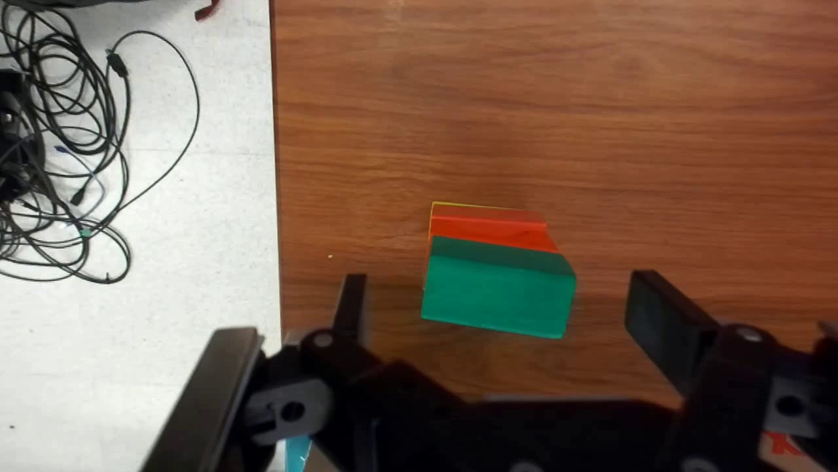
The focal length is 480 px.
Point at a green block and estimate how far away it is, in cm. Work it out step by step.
Position in the image: (499, 287)
Endpoints: (426, 277), (572, 298)
Apparent span = sqrt((572 - 426)^2 + (298 - 277)^2) = 148 px
Real span: about 6.6 cm
Depth = focal length * real span / apparent span = 480 * 6.6 / 148 = 21.4 cm
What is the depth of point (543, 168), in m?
0.314
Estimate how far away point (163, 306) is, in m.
1.284
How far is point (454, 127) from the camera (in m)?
0.312
